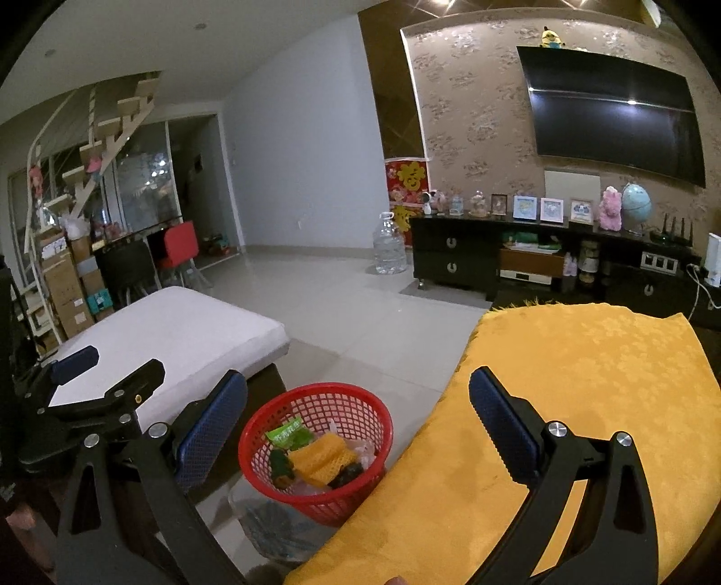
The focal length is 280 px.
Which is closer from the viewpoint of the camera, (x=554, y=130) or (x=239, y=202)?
(x=554, y=130)

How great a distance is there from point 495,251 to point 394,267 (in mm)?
798

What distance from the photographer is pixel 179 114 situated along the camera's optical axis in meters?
2.415

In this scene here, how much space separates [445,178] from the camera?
1641 mm

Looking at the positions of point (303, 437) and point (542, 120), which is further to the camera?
point (542, 120)

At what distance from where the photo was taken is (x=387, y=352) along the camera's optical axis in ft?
3.635

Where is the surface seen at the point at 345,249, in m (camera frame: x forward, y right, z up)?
(2.444, -0.109, 0.411)

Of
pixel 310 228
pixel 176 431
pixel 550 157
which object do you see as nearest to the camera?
pixel 176 431

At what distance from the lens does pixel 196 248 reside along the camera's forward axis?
2.158 m

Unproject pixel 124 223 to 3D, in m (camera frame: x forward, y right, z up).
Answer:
(2.300, -2.727, 0.851)

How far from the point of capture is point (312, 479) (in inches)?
11.43

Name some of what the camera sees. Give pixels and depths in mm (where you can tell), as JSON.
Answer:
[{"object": "TV", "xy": [613, 122]}, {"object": "yellow cloth", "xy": [586, 383], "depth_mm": 298}, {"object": "red basket", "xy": [253, 450], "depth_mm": 317}, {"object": "green wrapper", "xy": [289, 435], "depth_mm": 358}, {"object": "white mattress", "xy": [180, 324], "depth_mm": 607}, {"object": "dark cabinet", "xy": [455, 261], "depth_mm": 1387}]

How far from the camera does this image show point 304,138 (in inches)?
87.00

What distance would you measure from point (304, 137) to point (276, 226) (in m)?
1.085

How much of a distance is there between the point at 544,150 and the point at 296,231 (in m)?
2.368

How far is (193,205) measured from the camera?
4.100m

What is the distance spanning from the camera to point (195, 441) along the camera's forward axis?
0.066 m

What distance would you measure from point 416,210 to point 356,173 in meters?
0.606
